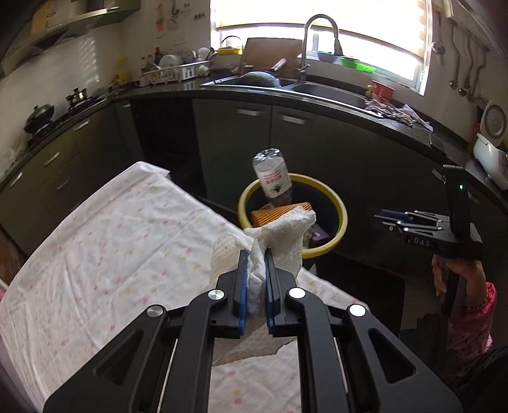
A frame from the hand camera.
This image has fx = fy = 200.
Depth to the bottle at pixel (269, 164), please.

15.5 inches

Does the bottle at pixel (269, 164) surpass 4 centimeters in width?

yes

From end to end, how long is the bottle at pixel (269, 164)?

5.2 inches

